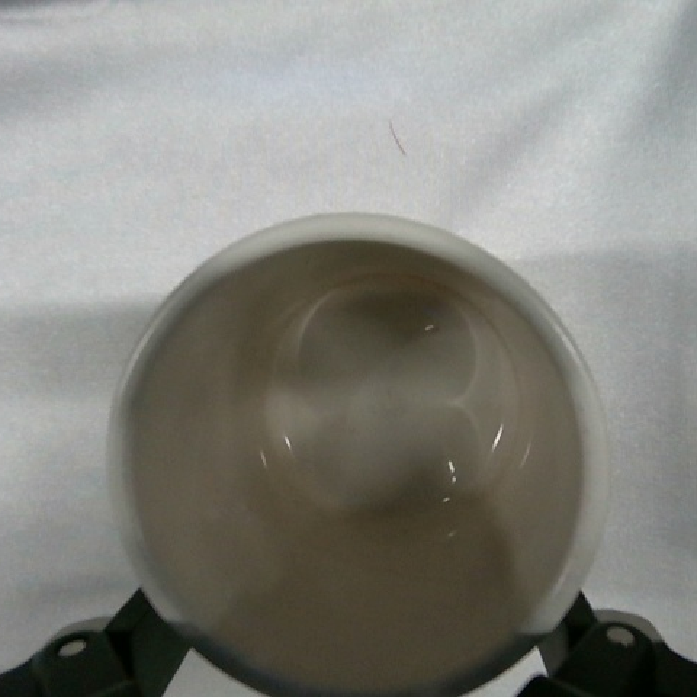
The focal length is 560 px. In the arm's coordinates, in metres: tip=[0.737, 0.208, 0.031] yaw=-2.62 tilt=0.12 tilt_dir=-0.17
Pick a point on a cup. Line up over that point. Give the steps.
Cup: pixel (359, 472)
Where the gripper would land: (365, 555)
Error right in the image ≈ -0.005 m
Error up in the image ≈ 0.020 m
Image right, in the arm's axes = (cos(yaw), sin(yaw)) = (cos(-2.62), sin(-2.62)) = (-0.867, -0.498)
Image up, in the arm's axes = (-sin(yaw), cos(yaw)) = (0.498, -0.867)
Move = error right · image right + error up · image up = -0.005 · (-0.867, -0.498) + 0.020 · (0.498, -0.867) = (0.014, -0.015) m
Goal = tip + move = (0.737, 0.208) + (0.014, -0.015) = (0.751, 0.193) m
Distance to move = √(0.014² + (-0.015)²) = 0.021 m
Lined up before moving (within 0.02 m)? 0.021 ≥ 0.02, so no
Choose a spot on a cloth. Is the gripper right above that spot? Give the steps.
Cloth: pixel (116, 138)
Where the gripper would land: (365, 555)
Error right in the image ≈ -0.087 m
Error up in the image ≈ 0.132 m
Image right, in the arm's axes = (cos(yaw), sin(yaw)) = (cos(-2.62), sin(-2.62)) = (-0.867, -0.498)
Image up, in the arm's axes = (-sin(yaw), cos(yaw)) = (0.498, -0.867)
Move = error right · image right + error up · image up = -0.087 · (-0.867, -0.498) + 0.132 · (0.498, -0.867) = (0.141, -0.071) m
Goal = tip + move = (0.737, 0.208) + (0.141, -0.071) = (0.878, 0.137) m
Distance to move = √(0.141² + (-0.071)²) = 0.158 m
Lined up (within 0.02 m)? 0.158 ≥ 0.02, so no
